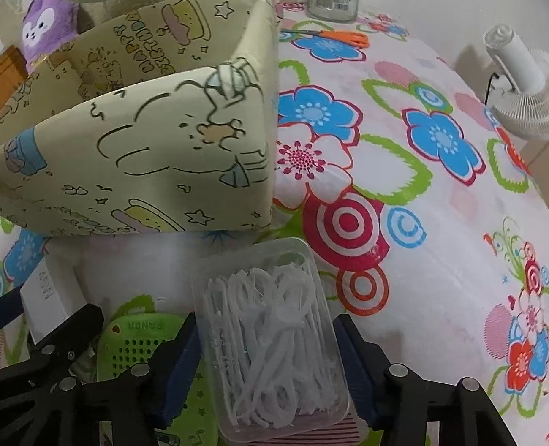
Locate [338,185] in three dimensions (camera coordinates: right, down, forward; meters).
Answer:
(0.040, -0.024, 0.160)

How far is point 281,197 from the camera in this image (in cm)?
15.7

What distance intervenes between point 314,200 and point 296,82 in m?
0.129

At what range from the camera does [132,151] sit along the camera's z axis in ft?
0.256

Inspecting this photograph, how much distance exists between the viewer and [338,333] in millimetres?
100

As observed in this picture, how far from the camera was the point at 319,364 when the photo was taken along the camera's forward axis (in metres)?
0.099

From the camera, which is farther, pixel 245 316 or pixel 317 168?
pixel 317 168

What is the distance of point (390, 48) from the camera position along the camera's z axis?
259 millimetres

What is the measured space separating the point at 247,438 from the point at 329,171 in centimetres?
15.8

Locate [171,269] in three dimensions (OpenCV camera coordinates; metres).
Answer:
(-0.059, 0.026, 0.140)

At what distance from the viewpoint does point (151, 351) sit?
4.37 inches

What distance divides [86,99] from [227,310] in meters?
0.243

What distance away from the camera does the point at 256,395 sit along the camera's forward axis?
92mm

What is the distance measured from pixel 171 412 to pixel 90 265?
5.09 inches

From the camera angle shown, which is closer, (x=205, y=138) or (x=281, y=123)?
(x=205, y=138)

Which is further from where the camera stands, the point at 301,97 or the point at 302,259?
the point at 301,97

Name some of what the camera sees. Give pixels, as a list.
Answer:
- white fan (537,94)

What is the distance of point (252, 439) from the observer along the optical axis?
0.279 ft
